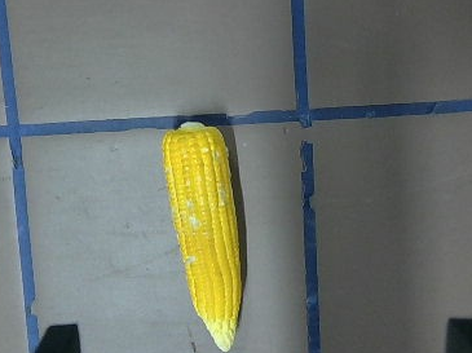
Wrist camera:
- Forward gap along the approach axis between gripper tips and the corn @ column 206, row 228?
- 29.0 centimetres from the fingertips.
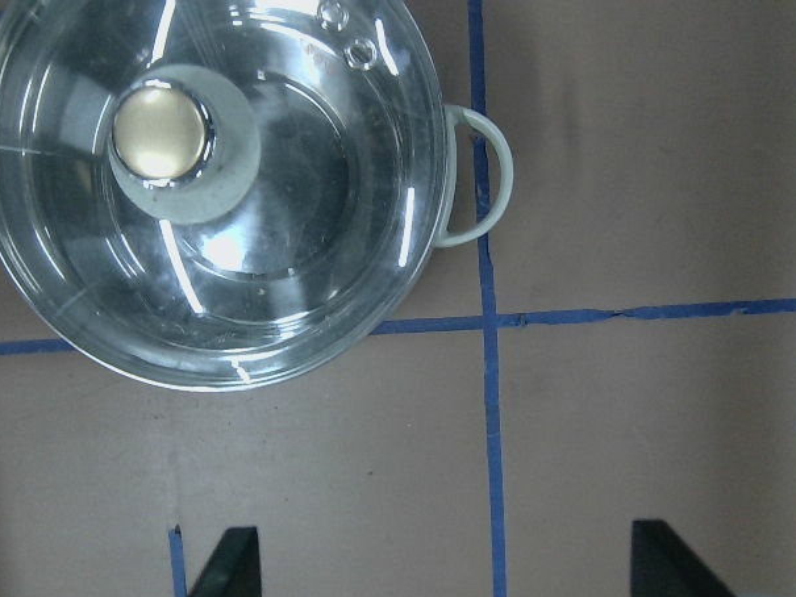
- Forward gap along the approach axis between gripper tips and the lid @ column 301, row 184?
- 24.4 centimetres from the fingertips.
